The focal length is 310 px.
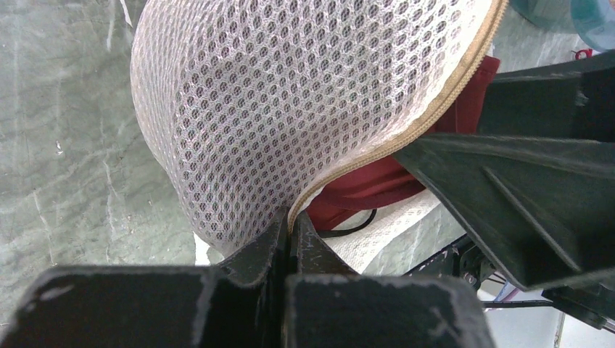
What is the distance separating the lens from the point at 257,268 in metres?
0.078

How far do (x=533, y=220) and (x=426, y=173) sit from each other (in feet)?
0.138

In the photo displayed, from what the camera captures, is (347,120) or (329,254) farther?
(347,120)

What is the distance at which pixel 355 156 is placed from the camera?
117 millimetres

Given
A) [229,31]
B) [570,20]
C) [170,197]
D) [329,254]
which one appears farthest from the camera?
[570,20]

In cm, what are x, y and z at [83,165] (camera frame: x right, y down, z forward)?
(-11.6, -0.5, 16.1)

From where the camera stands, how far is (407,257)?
331mm

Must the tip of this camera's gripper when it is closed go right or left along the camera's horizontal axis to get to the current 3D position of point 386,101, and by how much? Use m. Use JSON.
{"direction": "right", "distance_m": 0.035}

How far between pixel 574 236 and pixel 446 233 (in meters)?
0.257

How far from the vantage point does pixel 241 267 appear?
0.078 meters

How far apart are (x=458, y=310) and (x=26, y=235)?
19.9 centimetres

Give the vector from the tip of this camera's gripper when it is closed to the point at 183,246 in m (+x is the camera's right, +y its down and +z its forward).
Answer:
(-0.073, 0.028, 0.049)

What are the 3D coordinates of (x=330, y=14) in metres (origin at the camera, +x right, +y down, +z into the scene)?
(0.008, -0.055, 0.106)

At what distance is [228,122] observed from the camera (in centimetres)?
12.2

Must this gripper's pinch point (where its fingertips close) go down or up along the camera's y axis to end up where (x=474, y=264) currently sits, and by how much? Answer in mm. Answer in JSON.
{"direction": "down", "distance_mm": 95}

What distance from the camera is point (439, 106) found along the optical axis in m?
0.107

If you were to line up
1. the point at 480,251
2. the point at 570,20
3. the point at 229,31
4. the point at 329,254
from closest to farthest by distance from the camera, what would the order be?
the point at 329,254 < the point at 229,31 < the point at 570,20 < the point at 480,251

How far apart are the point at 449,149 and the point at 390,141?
2.7 centimetres

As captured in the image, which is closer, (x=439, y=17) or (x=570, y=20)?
(x=439, y=17)

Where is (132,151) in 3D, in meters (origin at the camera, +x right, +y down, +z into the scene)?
(-0.096, -0.013, 0.172)

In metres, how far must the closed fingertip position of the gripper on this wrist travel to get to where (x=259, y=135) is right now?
0.043

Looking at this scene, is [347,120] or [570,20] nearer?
[347,120]

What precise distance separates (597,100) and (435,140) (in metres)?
0.078

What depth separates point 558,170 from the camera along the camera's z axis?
0.107m

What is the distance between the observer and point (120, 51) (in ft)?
0.520

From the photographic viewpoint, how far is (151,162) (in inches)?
7.01
